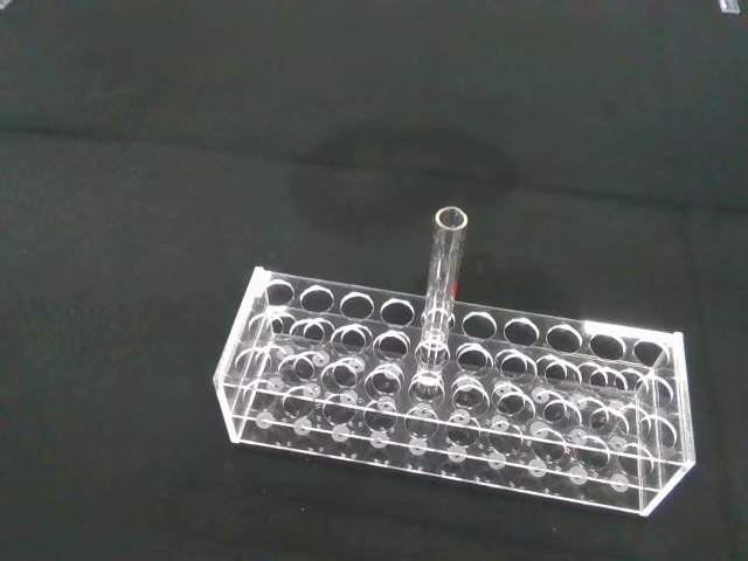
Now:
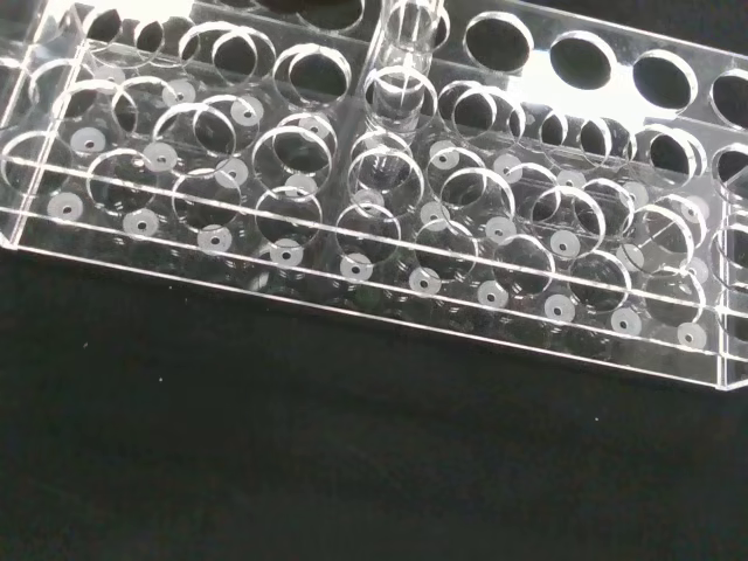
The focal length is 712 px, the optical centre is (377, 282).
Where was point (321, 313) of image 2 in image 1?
[400, 473]
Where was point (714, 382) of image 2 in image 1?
[638, 509]
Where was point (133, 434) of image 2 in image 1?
[301, 540]
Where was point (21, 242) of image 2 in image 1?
[242, 437]
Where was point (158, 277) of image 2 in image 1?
[311, 455]
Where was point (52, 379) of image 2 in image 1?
[258, 510]
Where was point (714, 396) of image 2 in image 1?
[640, 521]
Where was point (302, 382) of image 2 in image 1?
[390, 512]
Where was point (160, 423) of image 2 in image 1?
[314, 534]
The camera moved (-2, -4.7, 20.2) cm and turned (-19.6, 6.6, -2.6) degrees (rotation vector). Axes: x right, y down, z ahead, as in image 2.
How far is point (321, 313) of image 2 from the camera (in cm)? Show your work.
In image 1: (400, 473)
Lens distortion: small
With the camera's turn undone = (400, 473) rotated by (19.6, -6.6, 2.6) degrees = (315, 224)
Shift in y = 224 − 313 = -89 px
Pixels from centre = 224 − 282 = -58 px
Depth = (focal length × move down − pixels from centre × move ahead) ÷ shift = (712 × (-4.7) − (-58) × 20.2) ÷ (-89) = (-3346.4 − (-1171.6)) ÷ (-89) = -2174.8 ÷ (-89) = 24.4 cm
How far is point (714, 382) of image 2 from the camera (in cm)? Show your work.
In image 1: (638, 509)
Lens distortion: small
With the camera's turn undone = (638, 509) rotated by (19.6, -6.6, 2.6) degrees = (533, 264)
Shift in x = 533 − 714 = -181 px
Pixels from centre = 533 − 377 = 156 px
Depth = (focal length × move right − pixels from centre × move ahead) ÷ shift = (712 × (-2) − 156 × 20.2) ÷ (-181) = (-1424 − 3151.2) ÷ (-181) = -4575.2 ÷ (-181) = 25.3 cm
